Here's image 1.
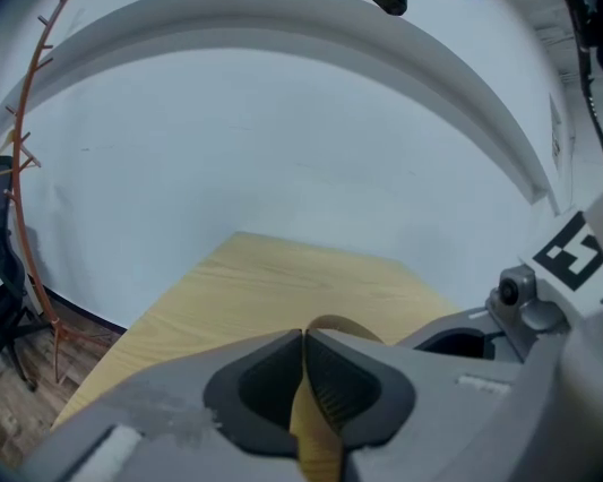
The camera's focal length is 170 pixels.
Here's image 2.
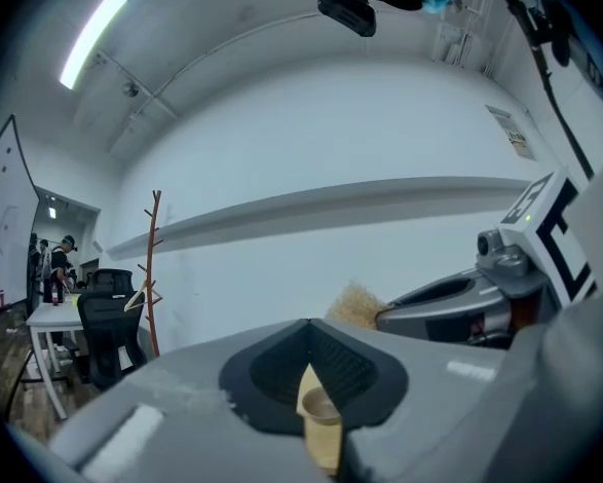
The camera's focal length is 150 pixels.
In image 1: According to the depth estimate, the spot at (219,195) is 473 mm from the camera.
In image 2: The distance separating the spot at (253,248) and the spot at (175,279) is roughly 762 mm.
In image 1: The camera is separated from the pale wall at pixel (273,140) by 439 mm.
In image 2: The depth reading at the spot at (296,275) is 781 mm.
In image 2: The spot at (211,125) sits 1022 mm from the camera.
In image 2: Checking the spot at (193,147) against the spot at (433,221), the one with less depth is the spot at (433,221).
